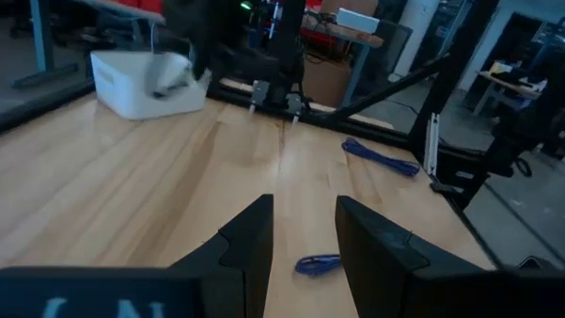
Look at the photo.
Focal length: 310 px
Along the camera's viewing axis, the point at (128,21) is 3258mm out.
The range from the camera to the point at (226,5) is 341mm.
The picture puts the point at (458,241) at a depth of 488mm.
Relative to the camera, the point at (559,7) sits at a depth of 4446mm.
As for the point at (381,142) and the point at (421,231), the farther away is the point at (381,142).
